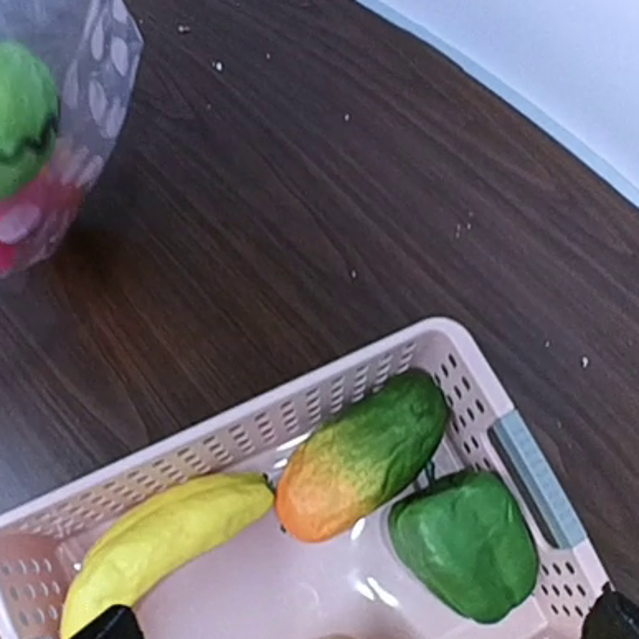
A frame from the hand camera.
**Question:** In the picture, would the banana be moved right or left to get to the basket at (314, 383)?
Options: right | left
**Answer:** right

**Question:** On screen, relative to the banana, is the basket at (314, 383) up or down?
Options: down | up
**Answer:** up

**Question:** Seen from the wrist camera, is moving the banana toward the green-orange fruit at (359, 456) a move to the right or to the left?
Options: left | right
**Answer:** right

